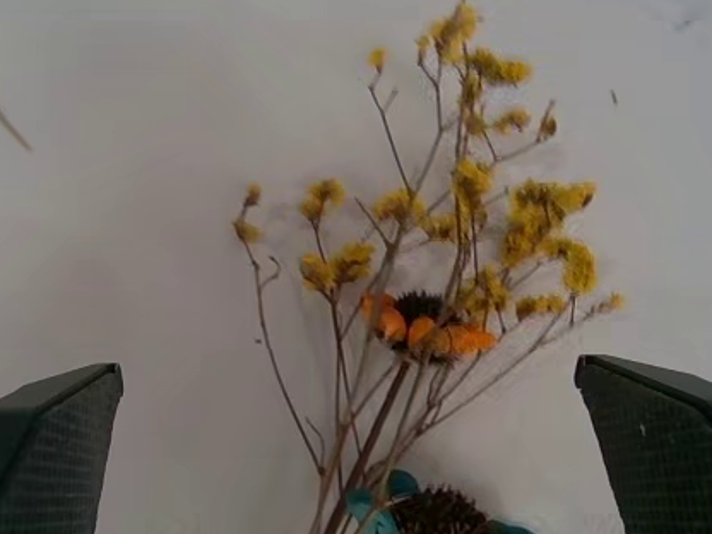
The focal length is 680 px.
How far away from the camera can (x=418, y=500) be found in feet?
0.538

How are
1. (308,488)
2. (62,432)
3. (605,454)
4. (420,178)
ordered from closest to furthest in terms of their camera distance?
(62,432) → (605,454) → (308,488) → (420,178)

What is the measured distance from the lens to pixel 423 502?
0.164 m

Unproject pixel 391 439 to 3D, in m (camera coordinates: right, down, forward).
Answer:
(0.009, 0.047, 0.182)

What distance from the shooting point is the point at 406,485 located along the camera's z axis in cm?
17.0

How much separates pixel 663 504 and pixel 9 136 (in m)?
0.194

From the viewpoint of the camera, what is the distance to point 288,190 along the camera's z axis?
0.684 feet

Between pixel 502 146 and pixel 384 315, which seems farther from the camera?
pixel 502 146

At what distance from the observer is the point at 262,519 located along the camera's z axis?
6.44 inches

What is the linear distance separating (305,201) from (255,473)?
84 mm

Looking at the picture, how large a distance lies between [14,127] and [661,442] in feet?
0.631

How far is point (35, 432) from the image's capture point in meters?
0.069

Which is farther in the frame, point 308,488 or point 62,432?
point 308,488

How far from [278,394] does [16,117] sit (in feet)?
0.384

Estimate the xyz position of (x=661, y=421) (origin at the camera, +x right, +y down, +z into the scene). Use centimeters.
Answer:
(3.7, 1.9, 8.3)

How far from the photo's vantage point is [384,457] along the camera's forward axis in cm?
17.9

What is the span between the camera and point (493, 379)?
19.6 cm

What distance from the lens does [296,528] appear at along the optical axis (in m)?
0.165

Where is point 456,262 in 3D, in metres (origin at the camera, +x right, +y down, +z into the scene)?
(0.029, -0.001, 0.202)

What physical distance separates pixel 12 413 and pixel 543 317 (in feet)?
0.544

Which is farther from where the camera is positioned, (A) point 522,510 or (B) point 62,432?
(A) point 522,510

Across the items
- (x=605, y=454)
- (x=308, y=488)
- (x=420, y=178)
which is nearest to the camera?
(x=605, y=454)
